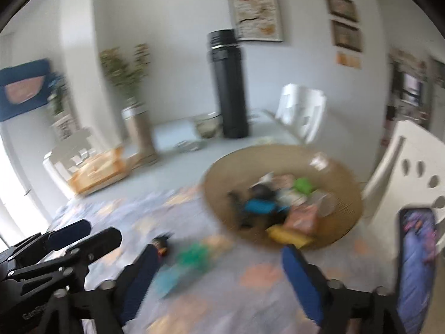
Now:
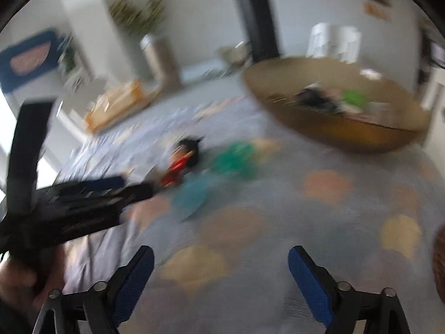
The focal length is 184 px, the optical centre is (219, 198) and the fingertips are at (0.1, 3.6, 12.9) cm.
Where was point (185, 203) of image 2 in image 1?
[161, 286]
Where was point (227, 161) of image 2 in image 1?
[188, 258]
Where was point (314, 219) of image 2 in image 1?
[248, 301]
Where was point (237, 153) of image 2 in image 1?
[195, 252]
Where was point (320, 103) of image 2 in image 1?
[268, 197]
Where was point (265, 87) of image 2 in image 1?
[222, 185]
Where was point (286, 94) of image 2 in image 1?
[242, 188]
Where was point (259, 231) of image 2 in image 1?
[208, 309]
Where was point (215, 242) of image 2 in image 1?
[180, 315]
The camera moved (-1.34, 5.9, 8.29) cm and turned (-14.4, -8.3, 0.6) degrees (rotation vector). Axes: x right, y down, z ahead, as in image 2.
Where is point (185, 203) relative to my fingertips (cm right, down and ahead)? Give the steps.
In image 1: (161, 286)
Lens distortion: too large to triangulate
Estimated depth ≈ 17.7 cm
Right of the camera = (x - centre x) · depth / focal length = (185 - 219) · 17.7 / 184 = -3.3 cm
Down from the camera = (y - centre y) · depth / focal length = (203 - 198) · 17.7 / 184 = 0.5 cm
Offset = (right, down, depth) - fingertips = (-3.3, 0.5, 17.7) - (0.1, 3.6, 12.9) = (-3.4, -3.1, 4.8) cm
Is that point where the fingertips would close? no
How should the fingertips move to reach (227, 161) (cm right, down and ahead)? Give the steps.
In image 1: (188, 258)
Lens distortion: too large to triangulate
Estimated depth ≈ 18.5 cm
Right of the camera = (x - centre x) · depth / focal length = (227 - 219) · 18.5 / 184 = 0.8 cm
Down from the camera = (y - centre y) · depth / focal length = (161 - 198) · 18.5 / 184 = -3.7 cm
Offset = (right, down, depth) - fingertips = (0.8, -3.7, 18.5) - (0.1, 3.6, 12.9) = (0.7, -7.3, 5.6) cm
Is that point where the fingertips would close? no
